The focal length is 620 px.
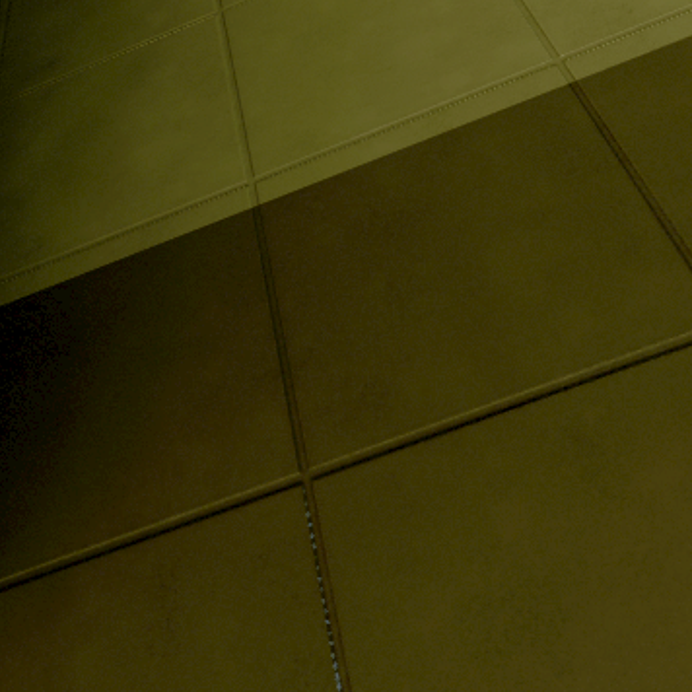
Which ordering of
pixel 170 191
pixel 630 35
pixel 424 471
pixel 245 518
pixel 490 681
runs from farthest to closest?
pixel 170 191, pixel 630 35, pixel 245 518, pixel 424 471, pixel 490 681

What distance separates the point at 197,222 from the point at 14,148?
507mm

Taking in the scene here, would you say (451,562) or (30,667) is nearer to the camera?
(451,562)

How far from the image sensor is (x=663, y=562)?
1.79ft

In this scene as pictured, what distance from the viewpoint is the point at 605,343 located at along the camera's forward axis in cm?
67

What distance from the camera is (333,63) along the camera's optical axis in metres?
1.08

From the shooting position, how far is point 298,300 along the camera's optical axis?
2.78ft

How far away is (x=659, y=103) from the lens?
2.65ft

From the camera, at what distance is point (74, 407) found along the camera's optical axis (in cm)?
88

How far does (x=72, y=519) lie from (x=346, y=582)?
365 mm

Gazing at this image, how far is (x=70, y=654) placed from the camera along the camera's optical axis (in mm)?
708

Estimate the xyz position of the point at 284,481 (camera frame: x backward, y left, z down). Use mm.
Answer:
(-723, 67, 156)

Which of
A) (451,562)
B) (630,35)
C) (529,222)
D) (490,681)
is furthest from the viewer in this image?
(630,35)

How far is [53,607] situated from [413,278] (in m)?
0.57

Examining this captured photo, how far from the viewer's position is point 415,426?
700 mm

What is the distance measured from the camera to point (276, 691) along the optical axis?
614mm

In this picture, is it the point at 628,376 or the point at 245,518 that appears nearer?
the point at 628,376

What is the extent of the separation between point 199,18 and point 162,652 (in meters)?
1.15

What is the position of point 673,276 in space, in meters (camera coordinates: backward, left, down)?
(-0.68, -0.38, -0.08)

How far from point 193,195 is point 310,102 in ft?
0.81

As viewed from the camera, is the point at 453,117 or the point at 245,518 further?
the point at 453,117

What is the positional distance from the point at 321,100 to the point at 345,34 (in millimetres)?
166

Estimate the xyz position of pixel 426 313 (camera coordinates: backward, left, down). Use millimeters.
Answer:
(-769, -103, -39)
